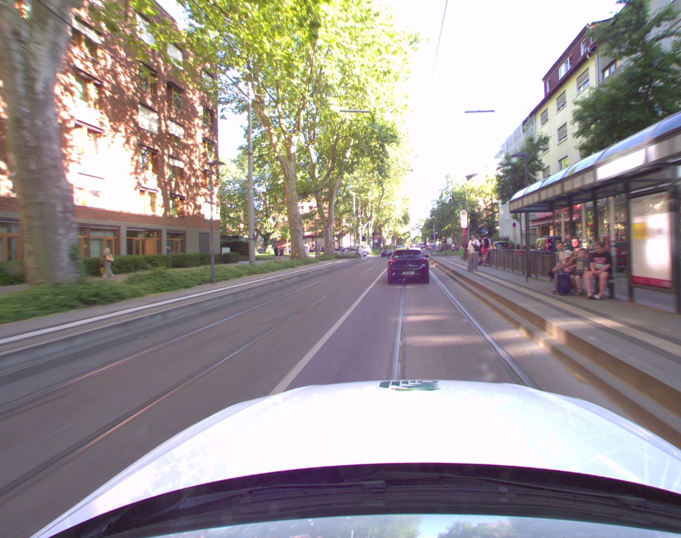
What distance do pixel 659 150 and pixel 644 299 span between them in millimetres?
4362

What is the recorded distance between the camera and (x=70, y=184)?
9.49 metres

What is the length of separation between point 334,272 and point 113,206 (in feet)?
51.1

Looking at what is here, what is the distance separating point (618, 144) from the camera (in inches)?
190

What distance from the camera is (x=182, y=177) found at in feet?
110

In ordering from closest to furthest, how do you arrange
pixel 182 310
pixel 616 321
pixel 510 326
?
pixel 616 321, pixel 510 326, pixel 182 310

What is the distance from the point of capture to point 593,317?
513 centimetres

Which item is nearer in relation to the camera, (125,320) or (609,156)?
(609,156)

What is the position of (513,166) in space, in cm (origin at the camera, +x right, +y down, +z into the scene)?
(1447, -841, 2757)

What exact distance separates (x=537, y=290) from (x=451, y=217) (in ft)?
183

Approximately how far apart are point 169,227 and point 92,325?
26.9 metres

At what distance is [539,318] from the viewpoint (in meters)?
5.48

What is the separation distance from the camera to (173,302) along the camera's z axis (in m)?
9.42

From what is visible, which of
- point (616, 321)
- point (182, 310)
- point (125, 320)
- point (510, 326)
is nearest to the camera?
point (616, 321)

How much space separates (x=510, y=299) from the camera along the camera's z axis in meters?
7.26

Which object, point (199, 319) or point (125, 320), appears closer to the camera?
point (125, 320)

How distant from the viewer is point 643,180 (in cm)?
593

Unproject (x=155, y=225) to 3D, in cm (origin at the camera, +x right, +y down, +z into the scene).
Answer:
(-1362, -340, 3032)

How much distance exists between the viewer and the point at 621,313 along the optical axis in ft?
17.6

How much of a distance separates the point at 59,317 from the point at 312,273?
38.6 feet

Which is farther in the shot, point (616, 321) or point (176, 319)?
point (176, 319)

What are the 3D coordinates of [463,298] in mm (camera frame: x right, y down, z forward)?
(3505, 823, 9782)

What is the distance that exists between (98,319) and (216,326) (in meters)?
1.94
